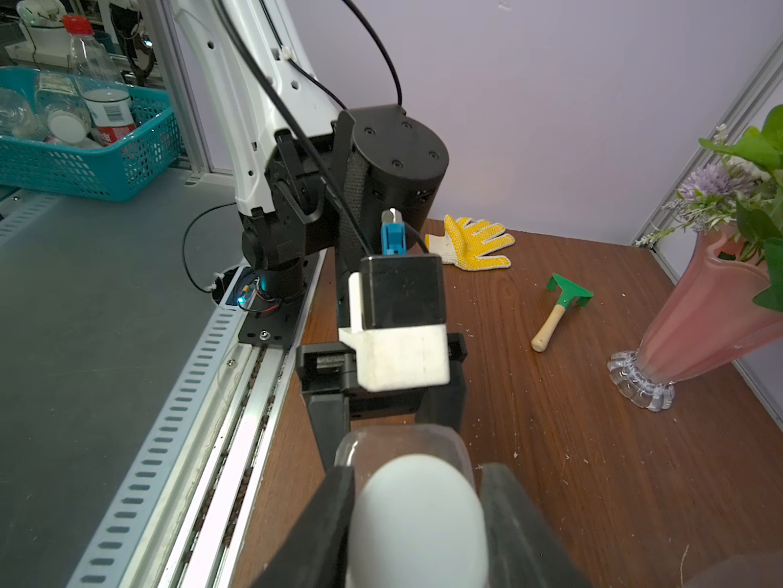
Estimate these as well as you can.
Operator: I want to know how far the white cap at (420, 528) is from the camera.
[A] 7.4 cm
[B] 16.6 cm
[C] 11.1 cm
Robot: [A]
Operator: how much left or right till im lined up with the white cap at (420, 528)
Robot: 0.3 cm to the right.
